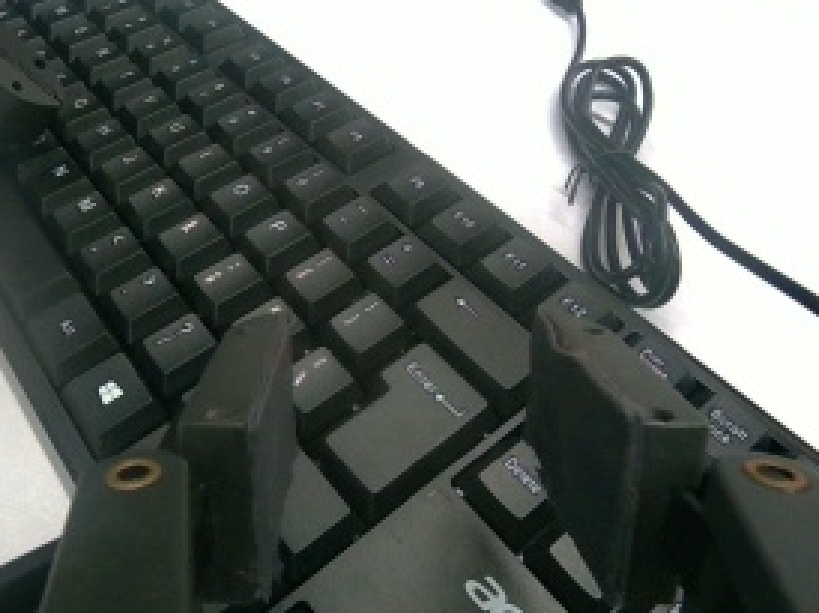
Do you know how wide the key at x=396, y=441 is (inches)? Digits only.
0.8
longest dimension the key at x=396, y=441
I need it in inches. Digits only.
1.4
How far off is the key at x=396, y=441 from whoever took this picture (inches)? Digits only.
5.4
What's the distance from my viewpoint to the keyboard at x=216, y=201 (inches)? Digits only.
7.1
